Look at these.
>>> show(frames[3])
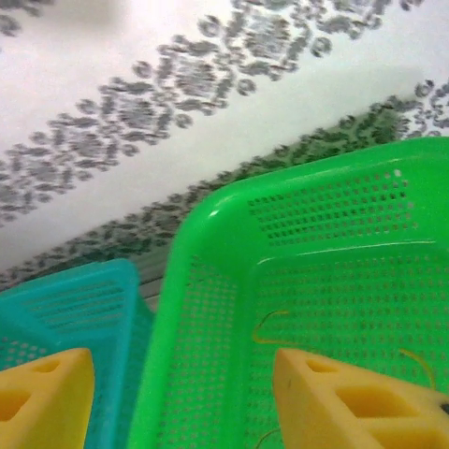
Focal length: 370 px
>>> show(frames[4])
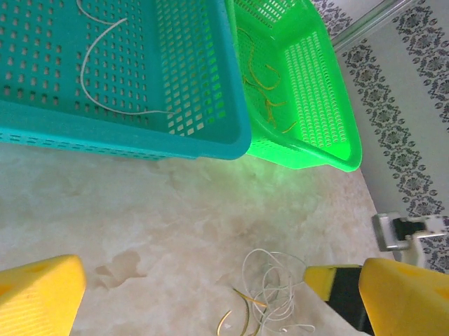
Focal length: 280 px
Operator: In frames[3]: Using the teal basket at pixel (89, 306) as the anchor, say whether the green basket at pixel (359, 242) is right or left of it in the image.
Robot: Right
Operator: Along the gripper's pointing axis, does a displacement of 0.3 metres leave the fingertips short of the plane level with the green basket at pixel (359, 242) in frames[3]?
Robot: No
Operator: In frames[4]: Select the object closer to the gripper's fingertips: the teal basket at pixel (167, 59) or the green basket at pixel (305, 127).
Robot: The teal basket
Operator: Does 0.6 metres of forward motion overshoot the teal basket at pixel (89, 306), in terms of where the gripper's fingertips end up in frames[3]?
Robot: Yes
